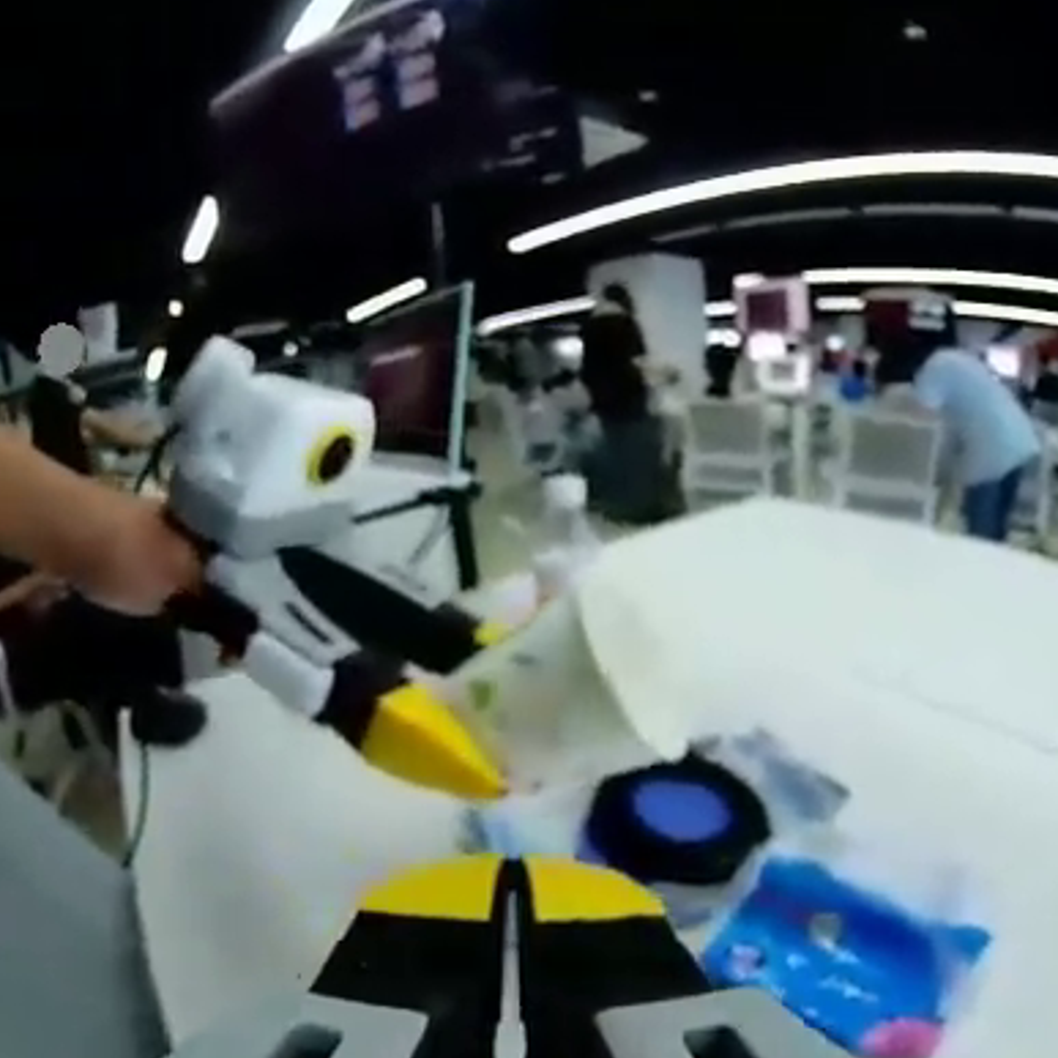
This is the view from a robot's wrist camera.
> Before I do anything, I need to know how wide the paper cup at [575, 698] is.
6.7 centimeters.
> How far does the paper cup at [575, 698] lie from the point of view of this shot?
16.8 centimeters.
